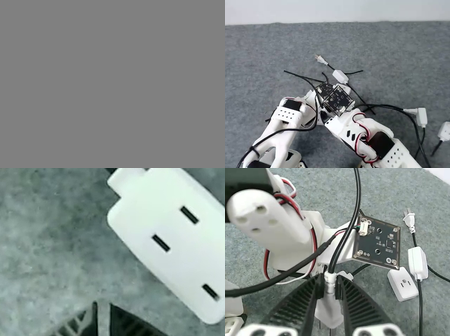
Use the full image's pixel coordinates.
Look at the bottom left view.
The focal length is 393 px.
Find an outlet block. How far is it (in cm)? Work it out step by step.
Position in the image: (192, 240)
Edges: (147, 268), (217, 199)
Apparent span = √((217 - 147)² + (268 - 199)²) = 98 px
Real span ≈ 3.0 cm
Distance = focal length × real span / apparent span = 393 × 3.0 / 98 = 12.0 cm
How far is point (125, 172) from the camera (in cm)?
12.6
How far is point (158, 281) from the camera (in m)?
0.144
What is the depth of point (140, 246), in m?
0.122
